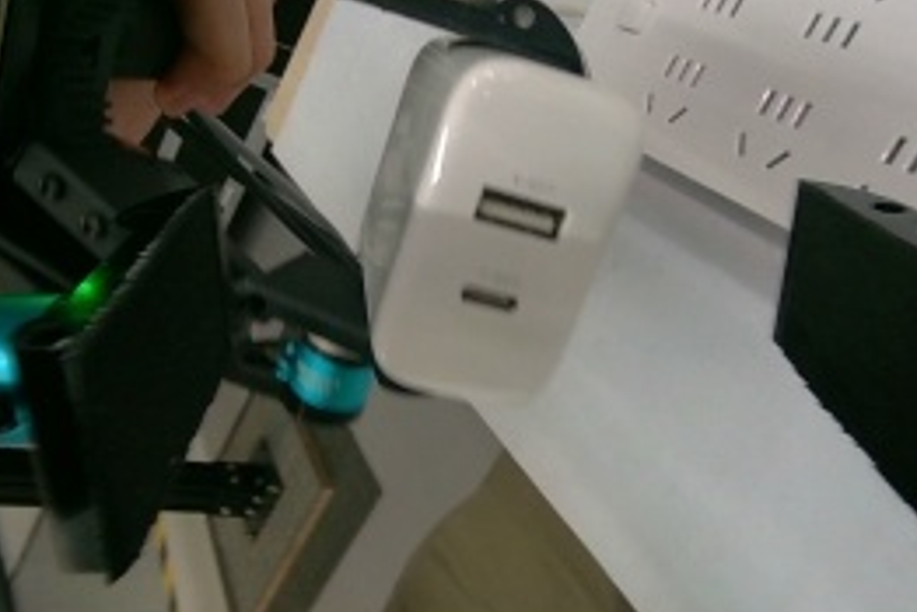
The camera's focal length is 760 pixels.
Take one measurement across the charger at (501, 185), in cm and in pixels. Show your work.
Actual size ≈ 5.3 cm
Edges: (432, 394), (541, 66)
Size in the image = √((541 − 432)² + (394 − 66)²) = 346 px
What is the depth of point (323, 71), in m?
0.55
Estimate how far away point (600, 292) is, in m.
0.30
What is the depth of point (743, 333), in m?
0.25
